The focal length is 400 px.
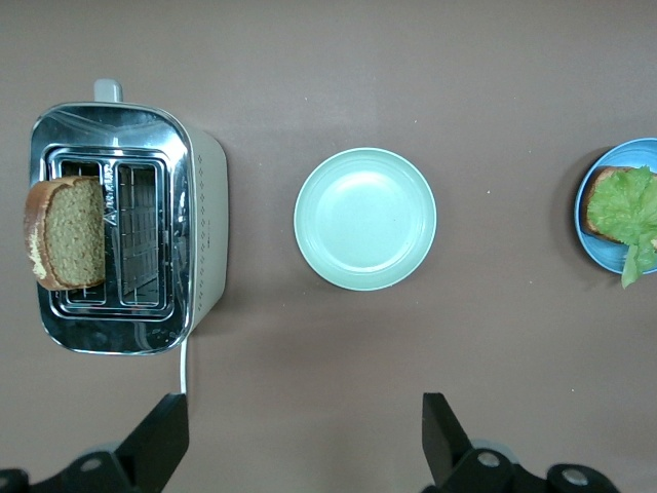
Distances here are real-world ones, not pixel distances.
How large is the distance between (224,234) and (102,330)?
190 millimetres

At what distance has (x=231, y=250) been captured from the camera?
22.64 inches

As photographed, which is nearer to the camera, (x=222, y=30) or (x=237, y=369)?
(x=222, y=30)

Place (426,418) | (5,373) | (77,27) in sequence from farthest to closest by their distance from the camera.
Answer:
(5,373) > (77,27) > (426,418)

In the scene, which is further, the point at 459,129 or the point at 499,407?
the point at 499,407

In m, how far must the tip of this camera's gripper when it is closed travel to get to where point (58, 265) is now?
0.299

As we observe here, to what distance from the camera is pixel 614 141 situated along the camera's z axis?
0.580 metres

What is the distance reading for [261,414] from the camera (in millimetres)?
615

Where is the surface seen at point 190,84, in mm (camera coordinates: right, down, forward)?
(-192, -226, 538)

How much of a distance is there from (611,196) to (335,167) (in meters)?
0.395

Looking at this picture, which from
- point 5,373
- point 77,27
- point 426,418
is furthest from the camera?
point 5,373

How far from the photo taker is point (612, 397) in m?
0.643

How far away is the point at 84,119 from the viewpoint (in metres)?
0.364

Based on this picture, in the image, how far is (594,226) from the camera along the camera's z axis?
57.0cm

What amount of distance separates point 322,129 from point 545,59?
0.331 metres

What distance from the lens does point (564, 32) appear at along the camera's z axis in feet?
1.814

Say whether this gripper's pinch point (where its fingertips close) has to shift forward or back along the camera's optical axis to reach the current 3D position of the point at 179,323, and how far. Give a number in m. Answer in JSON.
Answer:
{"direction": "forward", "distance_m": 0.240}

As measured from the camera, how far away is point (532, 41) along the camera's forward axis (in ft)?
1.813

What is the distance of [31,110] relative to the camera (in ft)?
1.745

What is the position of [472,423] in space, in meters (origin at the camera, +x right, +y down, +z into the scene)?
(0.227, 0.278, 0.636)

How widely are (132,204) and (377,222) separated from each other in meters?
0.318

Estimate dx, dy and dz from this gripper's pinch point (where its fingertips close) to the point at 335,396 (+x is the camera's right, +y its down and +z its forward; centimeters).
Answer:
(1.6, 16.4, 45.3)

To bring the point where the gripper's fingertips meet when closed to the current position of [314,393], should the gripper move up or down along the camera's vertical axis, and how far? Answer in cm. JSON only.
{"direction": "down", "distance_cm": 15.9}

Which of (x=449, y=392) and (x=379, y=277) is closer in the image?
(x=379, y=277)

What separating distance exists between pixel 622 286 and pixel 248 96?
1.997ft

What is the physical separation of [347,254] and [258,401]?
267 millimetres

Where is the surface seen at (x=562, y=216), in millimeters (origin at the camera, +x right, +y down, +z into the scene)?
(345, -52, 593)
